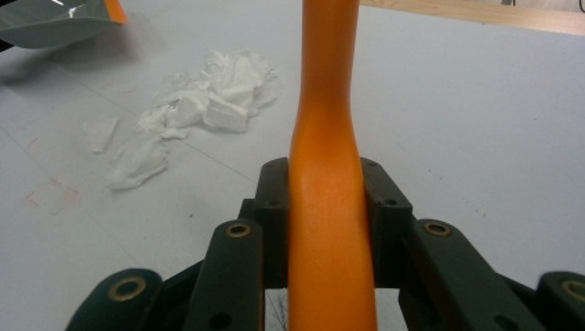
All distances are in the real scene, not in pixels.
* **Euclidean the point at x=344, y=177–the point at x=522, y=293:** 48 mm
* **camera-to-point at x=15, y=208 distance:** 244 mm
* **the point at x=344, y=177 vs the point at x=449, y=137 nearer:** the point at x=344, y=177
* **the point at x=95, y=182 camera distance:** 252 mm
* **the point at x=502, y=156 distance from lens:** 214 mm
